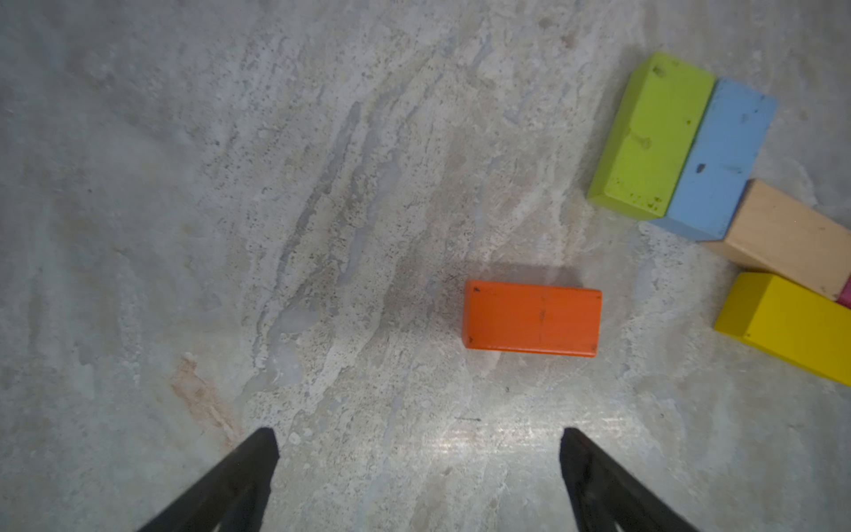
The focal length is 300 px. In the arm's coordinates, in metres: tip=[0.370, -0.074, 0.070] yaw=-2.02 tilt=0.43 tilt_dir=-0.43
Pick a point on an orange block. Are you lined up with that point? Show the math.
Orange block: at (524, 318)
Spot straight below the gripper: (420, 373)
Offset right in the image ~ 0.046 m
Offset up in the image ~ 0.029 m
Image right, in the arm's axes = (cos(yaw), sin(yaw)) = (cos(-2.02), sin(-2.02)) = (-0.434, -0.901)
Image up, in the arm's axes = (-sin(yaw), cos(yaw)) = (0.901, -0.434)
Move = offset right * image right + offset up * image up = 0.046 * (-0.434, -0.901) + 0.029 * (0.901, -0.434) = (0.006, -0.054) m
Goal = tip + move = (0.370, -0.074) + (0.006, -0.054) = (0.376, -0.128) m
Length of the move = sqrt(0.006**2 + (-0.054)**2) = 0.054 m
Lined up (within 0.02 m)? 0.054 >= 0.02, so no
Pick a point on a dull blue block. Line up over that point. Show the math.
Dull blue block: at (740, 109)
Spot straight below the gripper: (420, 373)
Offset right in the image ~ 0.137 m
Offset up in the image ~ 0.114 m
Image right, in the arm's axes = (cos(yaw), sin(yaw)) = (cos(-2.02), sin(-2.02)) = (-0.434, -0.901)
Image up, in the arm's axes = (-sin(yaw), cos(yaw)) = (0.901, -0.434)
Move = offset right * image right + offset up * image up = 0.137 * (-0.434, -0.901) + 0.114 * (0.901, -0.434) = (0.043, -0.173) m
Goal = tip + move = (0.370, -0.074) + (0.043, -0.173) = (0.413, -0.247) m
Length of the move = sqrt(0.043**2 + (-0.173)**2) = 0.178 m
Lined up before moving (within 0.02 m)? 0.178 >= 0.02, so no
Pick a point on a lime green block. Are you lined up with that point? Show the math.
Lime green block: at (669, 87)
Spot straight below the gripper: (420, 373)
Offset right in the image ~ 0.106 m
Offset up in the image ~ 0.122 m
Image right, in the arm's axes = (cos(yaw), sin(yaw)) = (cos(-2.02), sin(-2.02)) = (-0.434, -0.901)
Image up, in the arm's axes = (-sin(yaw), cos(yaw)) = (0.901, -0.434)
Move = offset right * image right + offset up * image up = 0.106 * (-0.434, -0.901) + 0.122 * (0.901, -0.434) = (0.064, -0.148) m
Goal = tip + move = (0.370, -0.074) + (0.064, -0.148) = (0.434, -0.222) m
Length of the move = sqrt(0.064**2 + (-0.148)**2) = 0.161 m
Lined up (within 0.02 m)? 0.161 >= 0.02, so no
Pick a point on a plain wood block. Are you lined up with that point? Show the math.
Plain wood block: at (758, 240)
Spot straight below the gripper: (420, 373)
Offset right in the image ~ 0.150 m
Offset up in the image ~ 0.061 m
Image right, in the arm's axes = (cos(yaw), sin(yaw)) = (cos(-2.02), sin(-2.02)) = (-0.434, -0.901)
Image up, in the arm's axes = (-sin(yaw), cos(yaw)) = (0.901, -0.434)
Move = offset right * image right + offset up * image up = 0.150 * (-0.434, -0.901) + 0.061 * (0.901, -0.434) = (-0.010, -0.162) m
Goal = tip + move = (0.370, -0.074) + (-0.010, -0.162) = (0.360, -0.236) m
Length of the move = sqrt((-0.010)**2 + (-0.162)**2) = 0.162 m
Lined up (within 0.02 m)? 0.162 >= 0.02, so no
